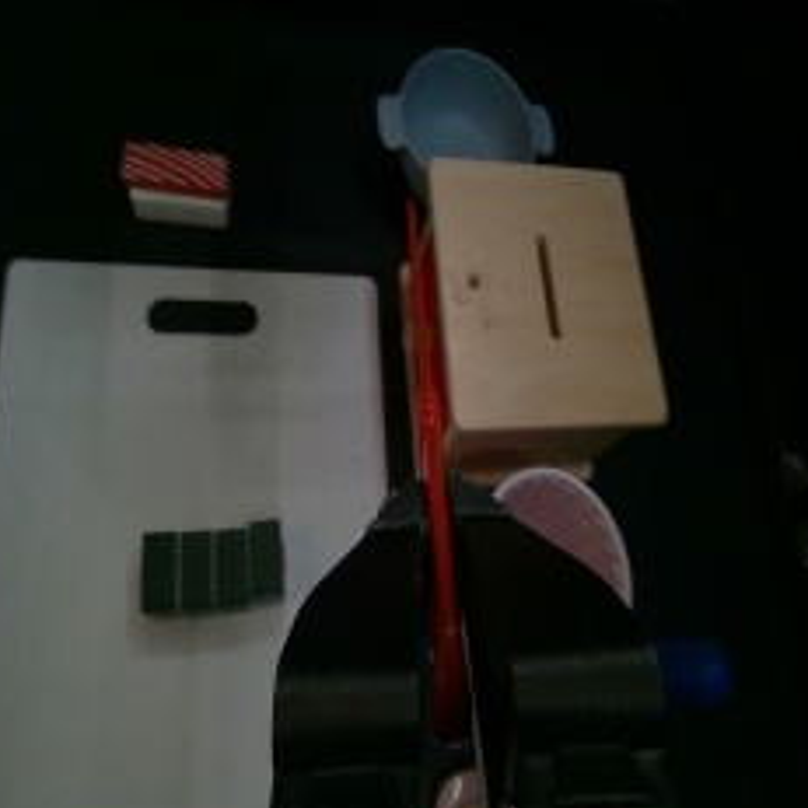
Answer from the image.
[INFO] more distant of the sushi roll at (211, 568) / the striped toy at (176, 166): striped toy
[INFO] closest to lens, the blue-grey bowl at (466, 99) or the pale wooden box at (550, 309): pale wooden box
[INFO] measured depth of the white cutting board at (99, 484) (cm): 37.6
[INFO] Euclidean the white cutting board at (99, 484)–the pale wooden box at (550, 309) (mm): 324
